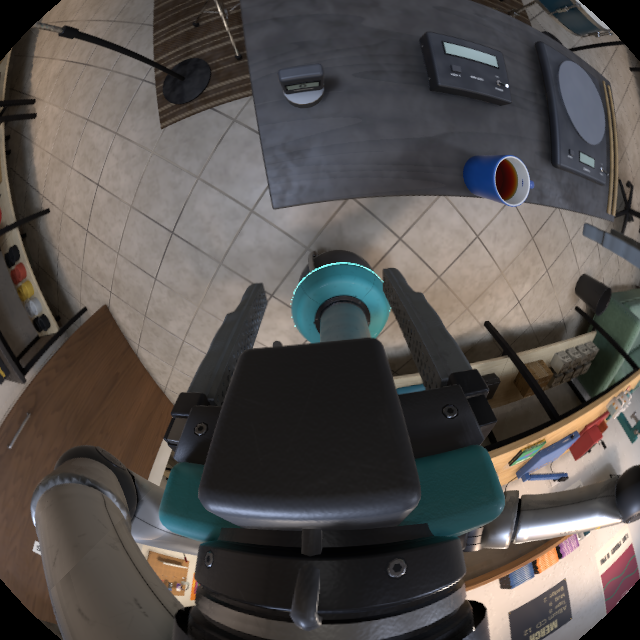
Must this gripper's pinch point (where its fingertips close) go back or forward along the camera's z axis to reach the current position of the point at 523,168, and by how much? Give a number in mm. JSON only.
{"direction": "forward", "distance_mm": 64}

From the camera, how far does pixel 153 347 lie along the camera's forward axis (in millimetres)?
1448

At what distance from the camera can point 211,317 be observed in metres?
1.315

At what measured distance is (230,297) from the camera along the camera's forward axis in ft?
4.089

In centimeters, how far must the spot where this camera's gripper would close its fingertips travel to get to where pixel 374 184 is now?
27.6

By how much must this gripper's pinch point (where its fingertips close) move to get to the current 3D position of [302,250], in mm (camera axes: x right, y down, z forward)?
(-83, -298, 947)

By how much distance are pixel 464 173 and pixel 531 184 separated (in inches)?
4.66

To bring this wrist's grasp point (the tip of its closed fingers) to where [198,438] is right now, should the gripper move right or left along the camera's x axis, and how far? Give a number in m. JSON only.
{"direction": "left", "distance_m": 0.035}

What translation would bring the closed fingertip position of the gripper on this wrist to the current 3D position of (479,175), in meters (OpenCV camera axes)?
(0.239, -0.196, 0.109)

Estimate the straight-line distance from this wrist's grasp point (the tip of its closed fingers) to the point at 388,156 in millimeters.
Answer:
298

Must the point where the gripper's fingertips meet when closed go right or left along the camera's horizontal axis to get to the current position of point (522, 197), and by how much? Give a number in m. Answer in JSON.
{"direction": "right", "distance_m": 0.309}

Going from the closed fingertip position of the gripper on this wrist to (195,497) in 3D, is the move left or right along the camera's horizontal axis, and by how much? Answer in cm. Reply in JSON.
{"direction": "left", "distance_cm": 3.1}

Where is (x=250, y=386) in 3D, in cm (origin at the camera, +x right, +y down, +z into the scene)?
(-1.3, 1.2, 4.3)

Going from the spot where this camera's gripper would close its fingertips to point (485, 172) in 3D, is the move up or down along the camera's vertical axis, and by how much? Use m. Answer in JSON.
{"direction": "up", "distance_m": 0.192}

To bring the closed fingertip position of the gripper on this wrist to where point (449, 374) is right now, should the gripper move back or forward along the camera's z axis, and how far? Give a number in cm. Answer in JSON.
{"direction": "back", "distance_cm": 9.0}

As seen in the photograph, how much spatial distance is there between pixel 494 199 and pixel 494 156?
6.8 centimetres

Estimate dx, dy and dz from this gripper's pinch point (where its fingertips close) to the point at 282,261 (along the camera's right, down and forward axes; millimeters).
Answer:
(-180, -254, 976)

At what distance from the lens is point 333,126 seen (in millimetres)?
295

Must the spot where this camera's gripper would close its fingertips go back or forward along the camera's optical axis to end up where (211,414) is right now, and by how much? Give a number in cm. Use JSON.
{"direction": "back", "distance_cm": 10.3}

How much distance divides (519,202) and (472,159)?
0.347ft
